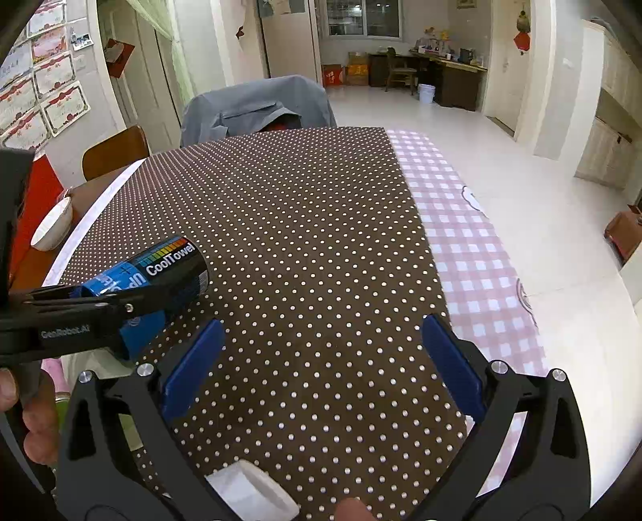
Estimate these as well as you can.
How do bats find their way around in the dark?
Many bats use echolocation, making high-pitched calls and listening for the echoes.
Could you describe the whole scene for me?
A black gripper with blue pads reaches over a table covered by a brown cloth with white dots and a pink checked cloth. A can, a white bowl and a white cup-like object are nearby, and a grey garment hangs over a chair at the far side. Behind it is a home with a pale shiny floor, white walls, doors and a desk.
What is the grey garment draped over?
A chair at the far side of the table
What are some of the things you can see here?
Dotted tablecloth, checked cloth, can, white bowl, chairs, grey garment, desk
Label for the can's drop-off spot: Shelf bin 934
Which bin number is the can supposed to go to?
Bin 934
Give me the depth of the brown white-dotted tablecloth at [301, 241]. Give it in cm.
26
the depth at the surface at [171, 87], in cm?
149
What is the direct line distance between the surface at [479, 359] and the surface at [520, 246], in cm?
154
